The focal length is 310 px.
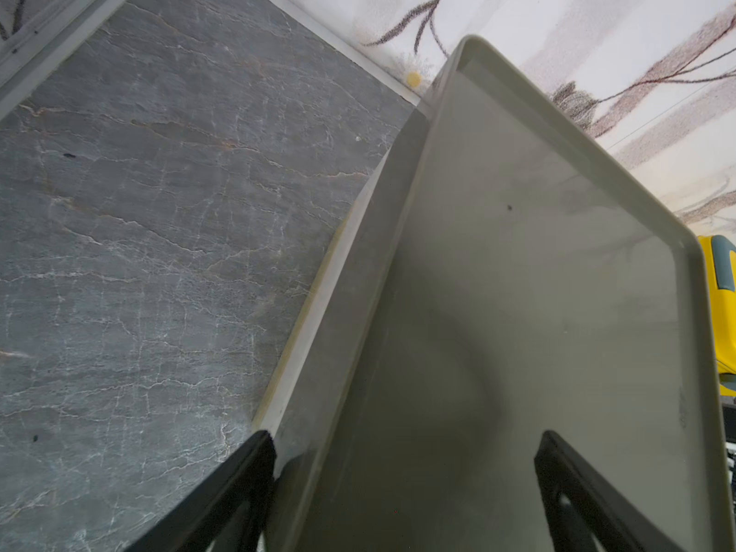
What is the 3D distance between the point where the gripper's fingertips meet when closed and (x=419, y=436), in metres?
0.008

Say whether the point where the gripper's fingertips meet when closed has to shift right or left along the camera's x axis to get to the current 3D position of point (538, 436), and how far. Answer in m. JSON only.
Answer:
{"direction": "right", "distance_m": 0.055}

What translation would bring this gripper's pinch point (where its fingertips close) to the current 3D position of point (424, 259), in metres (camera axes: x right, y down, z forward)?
(0.009, -0.055, 0.014)

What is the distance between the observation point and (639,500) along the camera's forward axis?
12.0cm

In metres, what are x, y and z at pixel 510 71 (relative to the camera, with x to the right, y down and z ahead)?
(0.066, -0.088, 0.134)

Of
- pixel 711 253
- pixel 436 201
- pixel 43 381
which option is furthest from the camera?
pixel 711 253

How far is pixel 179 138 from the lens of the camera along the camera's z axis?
291mm

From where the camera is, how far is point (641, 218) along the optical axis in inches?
6.13

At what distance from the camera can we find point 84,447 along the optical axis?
225 millimetres

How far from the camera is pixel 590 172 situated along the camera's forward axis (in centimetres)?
14.9

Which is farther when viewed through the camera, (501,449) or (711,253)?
(711,253)

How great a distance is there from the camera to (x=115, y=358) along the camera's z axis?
241 millimetres

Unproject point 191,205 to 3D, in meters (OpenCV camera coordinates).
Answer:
(-0.147, -0.056, 0.281)

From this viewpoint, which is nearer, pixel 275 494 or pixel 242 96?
pixel 275 494

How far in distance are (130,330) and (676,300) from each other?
354mm

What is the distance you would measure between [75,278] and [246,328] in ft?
0.38

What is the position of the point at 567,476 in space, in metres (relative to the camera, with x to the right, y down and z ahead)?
(0.049, 0.046, 0.071)

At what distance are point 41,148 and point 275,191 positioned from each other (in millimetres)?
160

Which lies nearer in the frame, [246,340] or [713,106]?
[246,340]

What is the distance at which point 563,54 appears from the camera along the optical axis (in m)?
0.34

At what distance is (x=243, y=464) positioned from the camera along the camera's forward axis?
0.08 metres

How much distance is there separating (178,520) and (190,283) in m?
0.23

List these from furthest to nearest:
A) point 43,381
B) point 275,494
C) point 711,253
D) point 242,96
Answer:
point 711,253
point 242,96
point 43,381
point 275,494

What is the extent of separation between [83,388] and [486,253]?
27.4 cm

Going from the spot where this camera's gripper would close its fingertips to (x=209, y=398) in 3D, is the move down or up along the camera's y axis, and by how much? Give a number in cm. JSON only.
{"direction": "down", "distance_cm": 3.8}

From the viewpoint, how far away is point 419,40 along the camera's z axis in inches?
14.94

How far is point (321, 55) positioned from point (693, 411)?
44.1cm
